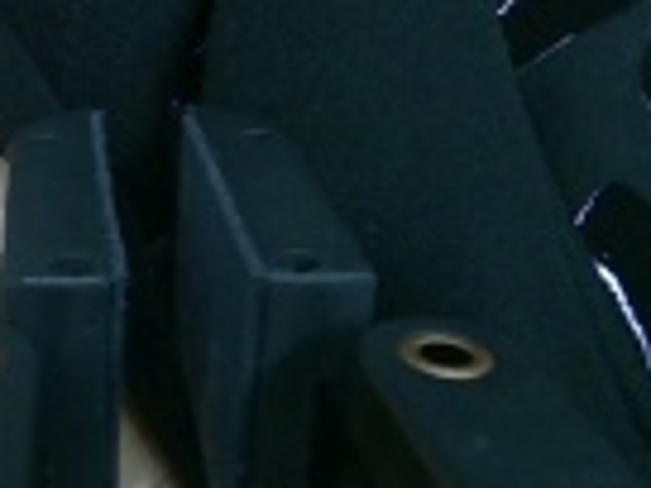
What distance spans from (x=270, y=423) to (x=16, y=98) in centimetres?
4.5

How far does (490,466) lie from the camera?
0.065 m

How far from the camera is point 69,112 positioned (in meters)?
0.100

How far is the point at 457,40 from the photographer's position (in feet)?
0.411

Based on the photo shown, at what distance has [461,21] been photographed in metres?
0.127

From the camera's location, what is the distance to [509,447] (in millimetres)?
66

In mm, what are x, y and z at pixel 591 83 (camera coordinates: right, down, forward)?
(29, -19, 130)

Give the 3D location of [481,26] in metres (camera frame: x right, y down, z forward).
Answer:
(0.017, -0.025, 0.127)

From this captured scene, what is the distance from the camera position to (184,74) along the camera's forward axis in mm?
112

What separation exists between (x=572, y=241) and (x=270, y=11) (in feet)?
0.134

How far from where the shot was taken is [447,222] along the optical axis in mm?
116

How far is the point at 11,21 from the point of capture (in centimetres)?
10.6

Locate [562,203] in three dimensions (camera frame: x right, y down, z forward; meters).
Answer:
(0.025, -0.005, 0.122)

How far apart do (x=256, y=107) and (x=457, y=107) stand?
0.023 metres

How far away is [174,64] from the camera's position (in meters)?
0.111
